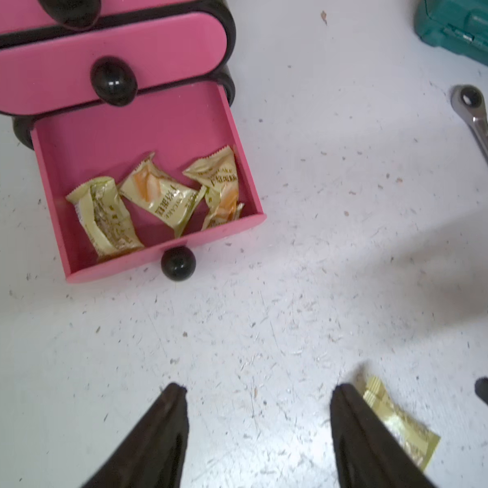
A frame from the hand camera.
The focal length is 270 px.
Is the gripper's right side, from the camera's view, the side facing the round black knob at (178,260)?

No.

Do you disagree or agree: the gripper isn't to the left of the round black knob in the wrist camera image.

Agree.

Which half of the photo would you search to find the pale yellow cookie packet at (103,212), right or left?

Left.

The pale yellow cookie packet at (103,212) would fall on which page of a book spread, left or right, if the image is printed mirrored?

Right.

